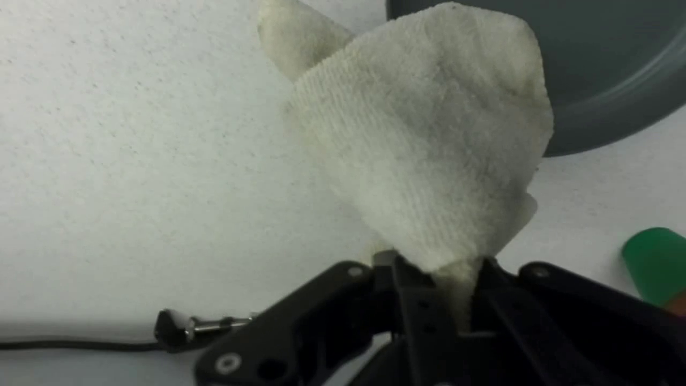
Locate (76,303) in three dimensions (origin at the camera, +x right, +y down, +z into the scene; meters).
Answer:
(-0.317, 0.129, 0.465)

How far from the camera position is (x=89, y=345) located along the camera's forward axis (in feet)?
1.576

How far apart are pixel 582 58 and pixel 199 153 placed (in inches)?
12.29

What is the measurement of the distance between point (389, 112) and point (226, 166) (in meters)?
0.257

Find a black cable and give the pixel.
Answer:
(199, 329)

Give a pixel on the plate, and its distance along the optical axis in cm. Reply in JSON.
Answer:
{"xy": [606, 59], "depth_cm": 28.5}

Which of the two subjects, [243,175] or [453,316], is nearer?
[453,316]

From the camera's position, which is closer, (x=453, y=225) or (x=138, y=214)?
(x=453, y=225)

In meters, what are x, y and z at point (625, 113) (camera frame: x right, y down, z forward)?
(0.212, -0.061, 0.298)

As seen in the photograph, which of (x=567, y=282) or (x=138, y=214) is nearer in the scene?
(x=567, y=282)

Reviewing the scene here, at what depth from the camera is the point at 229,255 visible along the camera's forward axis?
41.7 cm

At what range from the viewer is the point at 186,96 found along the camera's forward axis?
31.5 cm

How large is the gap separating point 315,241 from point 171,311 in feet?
0.695

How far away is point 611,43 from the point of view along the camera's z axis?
0.914ft

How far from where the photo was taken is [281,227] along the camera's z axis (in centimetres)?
39.5

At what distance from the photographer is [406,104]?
5.02 inches

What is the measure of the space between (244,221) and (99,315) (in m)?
0.249

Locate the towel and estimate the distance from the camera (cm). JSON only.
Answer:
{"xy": [429, 134], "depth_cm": 12.5}

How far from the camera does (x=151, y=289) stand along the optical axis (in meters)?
0.451

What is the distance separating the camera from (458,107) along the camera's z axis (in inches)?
5.17
